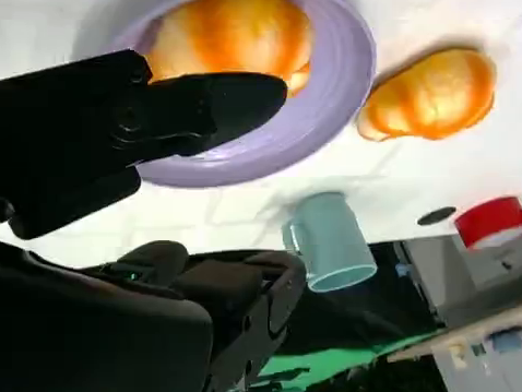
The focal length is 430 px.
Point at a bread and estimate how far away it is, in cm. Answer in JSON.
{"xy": [233, 32], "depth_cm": 21.3}
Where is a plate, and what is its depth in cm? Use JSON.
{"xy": [331, 93], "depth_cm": 31.5}
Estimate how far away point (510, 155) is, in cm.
50.4
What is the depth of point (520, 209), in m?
0.623
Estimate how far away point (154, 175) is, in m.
0.350
